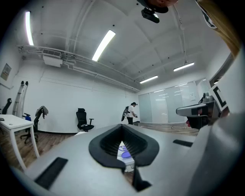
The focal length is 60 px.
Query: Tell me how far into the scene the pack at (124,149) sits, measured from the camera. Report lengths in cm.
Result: Roughly 33.0 cm from the viewpoint.
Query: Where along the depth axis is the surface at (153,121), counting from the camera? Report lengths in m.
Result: About 3.618 m.
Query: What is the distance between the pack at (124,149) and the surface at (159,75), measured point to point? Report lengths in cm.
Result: Looks like 488.2 cm.
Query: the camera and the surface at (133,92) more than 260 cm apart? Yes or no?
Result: yes
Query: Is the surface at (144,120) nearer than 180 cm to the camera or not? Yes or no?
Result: no
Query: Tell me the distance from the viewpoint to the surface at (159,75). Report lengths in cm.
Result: Looks like 376.9 cm.
